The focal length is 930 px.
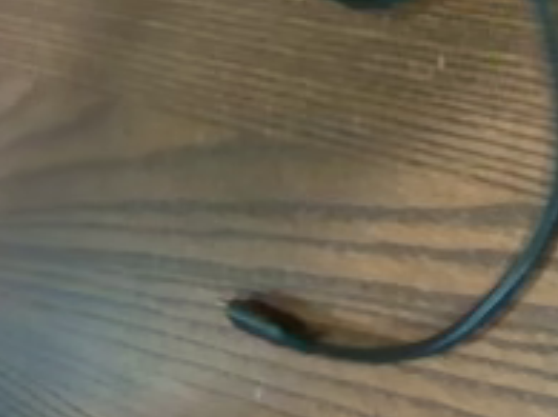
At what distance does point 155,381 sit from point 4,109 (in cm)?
13.4

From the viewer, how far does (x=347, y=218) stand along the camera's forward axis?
0.265 m

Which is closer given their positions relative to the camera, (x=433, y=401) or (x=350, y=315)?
(x=433, y=401)

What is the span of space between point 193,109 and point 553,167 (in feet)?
0.448

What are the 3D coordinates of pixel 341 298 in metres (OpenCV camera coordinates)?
(0.019, 0.026, 0.269)

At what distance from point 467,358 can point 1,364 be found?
251mm

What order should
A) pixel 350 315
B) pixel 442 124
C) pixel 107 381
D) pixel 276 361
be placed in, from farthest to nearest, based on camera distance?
pixel 107 381 → pixel 276 361 → pixel 350 315 → pixel 442 124

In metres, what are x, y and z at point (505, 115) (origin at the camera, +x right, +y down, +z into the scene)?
(0.055, -0.023, 0.222)

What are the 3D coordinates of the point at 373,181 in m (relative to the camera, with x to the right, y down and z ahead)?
(0.027, -0.007, 0.257)

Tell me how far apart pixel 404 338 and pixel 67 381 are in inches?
7.08

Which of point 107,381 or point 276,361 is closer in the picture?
point 276,361

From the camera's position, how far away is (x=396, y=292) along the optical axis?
9.98 inches

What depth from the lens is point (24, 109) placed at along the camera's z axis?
1.288ft

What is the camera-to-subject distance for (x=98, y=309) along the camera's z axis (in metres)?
0.365

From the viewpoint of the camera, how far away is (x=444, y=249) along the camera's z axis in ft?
0.785

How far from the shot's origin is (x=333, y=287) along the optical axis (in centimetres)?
27.2

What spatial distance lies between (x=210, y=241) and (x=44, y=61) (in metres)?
0.114

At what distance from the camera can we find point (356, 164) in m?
0.261

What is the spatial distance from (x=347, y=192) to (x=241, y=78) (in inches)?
2.17

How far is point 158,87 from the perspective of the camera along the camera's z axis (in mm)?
326

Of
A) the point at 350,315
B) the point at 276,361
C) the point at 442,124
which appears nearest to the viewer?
the point at 442,124

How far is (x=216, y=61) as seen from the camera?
302 mm
